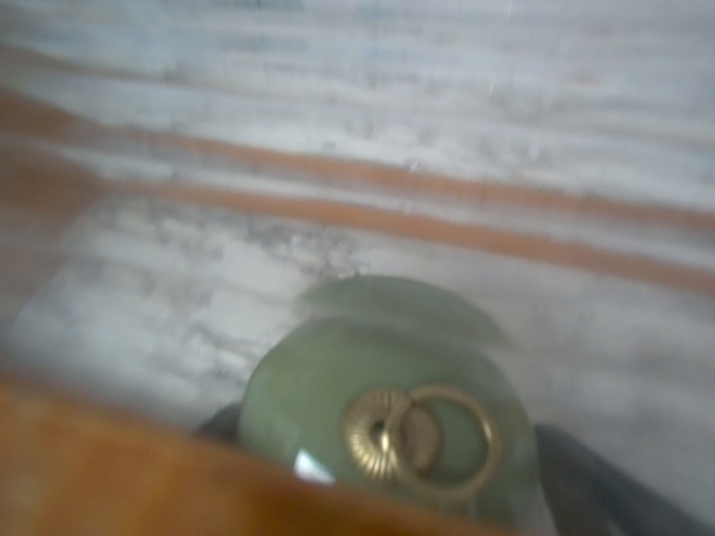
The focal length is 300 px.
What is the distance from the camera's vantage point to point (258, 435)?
7.9 cm

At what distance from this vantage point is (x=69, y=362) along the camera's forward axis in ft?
0.62

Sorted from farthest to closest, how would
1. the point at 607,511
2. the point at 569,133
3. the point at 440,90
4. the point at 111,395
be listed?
the point at 440,90 > the point at 569,133 > the point at 111,395 > the point at 607,511

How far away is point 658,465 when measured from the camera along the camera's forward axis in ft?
0.42

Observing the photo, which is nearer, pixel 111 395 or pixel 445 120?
pixel 111 395

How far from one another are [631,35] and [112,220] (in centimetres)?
43.9

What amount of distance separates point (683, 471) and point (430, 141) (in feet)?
0.72

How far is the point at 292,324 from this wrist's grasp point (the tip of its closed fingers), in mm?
98

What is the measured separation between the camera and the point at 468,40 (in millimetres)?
260

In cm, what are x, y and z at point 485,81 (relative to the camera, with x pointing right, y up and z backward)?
(10.6, 14.3, -23.8)

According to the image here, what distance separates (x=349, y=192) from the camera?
0.21 metres

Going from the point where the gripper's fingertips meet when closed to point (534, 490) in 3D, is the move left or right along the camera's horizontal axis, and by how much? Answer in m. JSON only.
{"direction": "right", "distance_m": 0.035}

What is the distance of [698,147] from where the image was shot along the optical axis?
0.624 feet

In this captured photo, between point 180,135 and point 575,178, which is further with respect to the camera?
point 180,135

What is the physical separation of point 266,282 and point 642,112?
0.965ft

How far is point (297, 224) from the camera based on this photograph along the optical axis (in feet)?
0.68

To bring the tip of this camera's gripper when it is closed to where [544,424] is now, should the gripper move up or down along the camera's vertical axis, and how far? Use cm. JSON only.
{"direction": "down", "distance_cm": 2.2}

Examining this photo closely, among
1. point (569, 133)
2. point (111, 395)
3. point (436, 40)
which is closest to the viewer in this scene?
point (111, 395)

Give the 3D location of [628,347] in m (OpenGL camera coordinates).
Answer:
(0.145, -0.040, -0.149)

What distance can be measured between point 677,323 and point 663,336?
0.01 metres

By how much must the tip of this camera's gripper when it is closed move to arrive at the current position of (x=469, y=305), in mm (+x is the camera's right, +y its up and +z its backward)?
(57, 30, -74)

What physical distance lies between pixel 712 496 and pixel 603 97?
0.24 meters

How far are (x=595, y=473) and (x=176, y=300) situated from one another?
8.37 inches

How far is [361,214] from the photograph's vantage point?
0.20 m

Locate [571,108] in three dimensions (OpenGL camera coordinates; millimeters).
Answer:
(164, 114, -217)

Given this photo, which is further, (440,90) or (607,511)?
(440,90)

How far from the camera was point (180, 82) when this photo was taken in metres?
0.28
